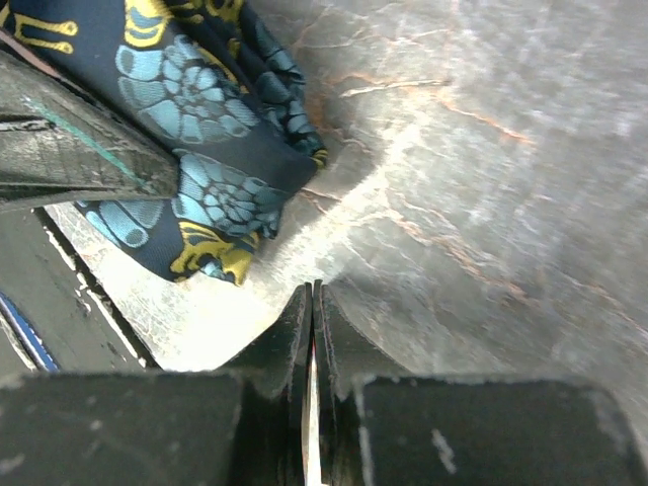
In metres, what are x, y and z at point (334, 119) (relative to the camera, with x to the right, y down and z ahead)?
(0.004, -0.041, 0.147)

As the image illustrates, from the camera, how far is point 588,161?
0.12m

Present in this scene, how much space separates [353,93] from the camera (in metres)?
0.14

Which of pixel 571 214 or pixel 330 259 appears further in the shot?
pixel 330 259

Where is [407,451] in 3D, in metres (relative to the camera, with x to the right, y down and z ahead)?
(0.006, 0.015, 0.031)

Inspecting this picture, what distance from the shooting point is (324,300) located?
0.418 ft

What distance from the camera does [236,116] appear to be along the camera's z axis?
0.11m

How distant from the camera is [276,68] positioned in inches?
5.69

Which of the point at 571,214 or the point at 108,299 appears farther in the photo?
the point at 108,299

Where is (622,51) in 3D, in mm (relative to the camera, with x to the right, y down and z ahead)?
(75, -48, 111)

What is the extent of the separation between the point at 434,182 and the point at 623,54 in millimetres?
56

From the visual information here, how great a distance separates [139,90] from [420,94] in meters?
0.08

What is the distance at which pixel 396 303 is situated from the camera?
14.7 cm

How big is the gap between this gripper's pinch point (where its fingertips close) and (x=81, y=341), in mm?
150

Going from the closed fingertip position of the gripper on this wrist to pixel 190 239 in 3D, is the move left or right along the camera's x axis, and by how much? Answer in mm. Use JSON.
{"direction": "left", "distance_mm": 38}

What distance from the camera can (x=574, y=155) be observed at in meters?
0.12

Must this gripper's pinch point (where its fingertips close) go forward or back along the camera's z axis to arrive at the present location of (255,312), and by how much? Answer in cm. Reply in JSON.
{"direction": "forward", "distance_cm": 2.4}

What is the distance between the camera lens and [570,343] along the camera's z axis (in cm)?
12.6

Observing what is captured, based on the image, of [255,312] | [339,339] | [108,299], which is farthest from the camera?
[108,299]

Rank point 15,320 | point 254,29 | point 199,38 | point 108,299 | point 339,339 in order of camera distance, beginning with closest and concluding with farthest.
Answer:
point 339,339 → point 199,38 → point 254,29 → point 108,299 → point 15,320

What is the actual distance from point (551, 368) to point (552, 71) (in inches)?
3.31

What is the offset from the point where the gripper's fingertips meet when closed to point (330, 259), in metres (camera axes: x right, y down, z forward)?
(0.006, -0.011, 0.006)

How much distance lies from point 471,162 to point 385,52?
4.4 centimetres

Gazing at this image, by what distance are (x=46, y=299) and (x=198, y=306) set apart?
10.8 centimetres

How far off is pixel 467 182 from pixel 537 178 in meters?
0.02

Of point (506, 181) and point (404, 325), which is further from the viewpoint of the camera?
point (404, 325)

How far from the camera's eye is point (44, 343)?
240mm
